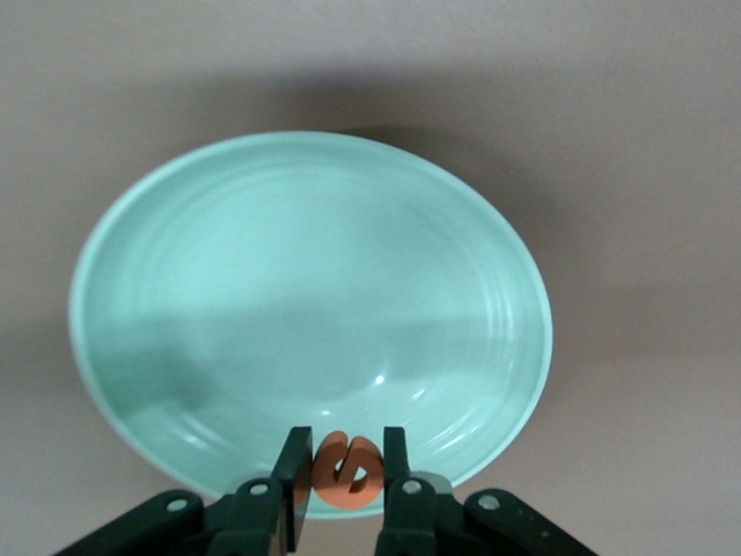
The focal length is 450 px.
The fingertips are 61 mm off the table.
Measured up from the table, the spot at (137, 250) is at 15 mm.
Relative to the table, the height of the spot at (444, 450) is 16 mm.
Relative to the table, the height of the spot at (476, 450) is 23 mm.
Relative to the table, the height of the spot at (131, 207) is 26 mm.
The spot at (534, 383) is 26 mm above the table.
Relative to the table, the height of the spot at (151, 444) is 25 mm.
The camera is 177 mm above the table.
